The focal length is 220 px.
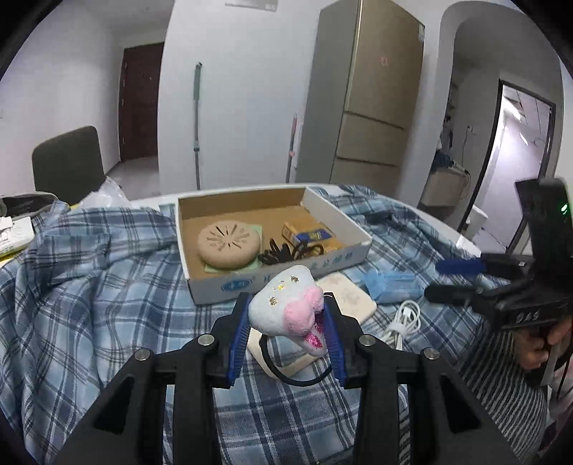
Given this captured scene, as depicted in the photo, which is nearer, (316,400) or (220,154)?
(316,400)

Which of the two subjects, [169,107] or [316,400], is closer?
[316,400]

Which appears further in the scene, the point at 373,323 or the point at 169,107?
the point at 169,107

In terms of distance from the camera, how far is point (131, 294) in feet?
0.629

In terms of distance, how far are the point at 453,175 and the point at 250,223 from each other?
7.021 ft

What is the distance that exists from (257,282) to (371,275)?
13.6 centimetres

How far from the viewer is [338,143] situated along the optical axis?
3.366 ft

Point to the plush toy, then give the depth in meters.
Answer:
(286, 307), 0.102 meters

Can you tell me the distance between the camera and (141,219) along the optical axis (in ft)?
0.902

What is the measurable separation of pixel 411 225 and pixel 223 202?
33.4 centimetres

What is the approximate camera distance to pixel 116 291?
193 millimetres

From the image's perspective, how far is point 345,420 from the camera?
4.97 inches

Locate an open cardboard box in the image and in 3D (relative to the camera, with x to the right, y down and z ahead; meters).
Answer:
(218, 286), at (-0.065, 0.043, 0.202)

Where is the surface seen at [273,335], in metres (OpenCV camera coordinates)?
(-0.007, 0.048, 0.105)

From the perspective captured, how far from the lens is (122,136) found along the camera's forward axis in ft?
8.819

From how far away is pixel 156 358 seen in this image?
0.211ft

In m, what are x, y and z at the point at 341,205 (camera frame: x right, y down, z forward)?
(0.112, -0.074, 0.432)

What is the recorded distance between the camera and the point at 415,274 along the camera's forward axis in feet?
0.995

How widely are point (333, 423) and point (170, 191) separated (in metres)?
1.484
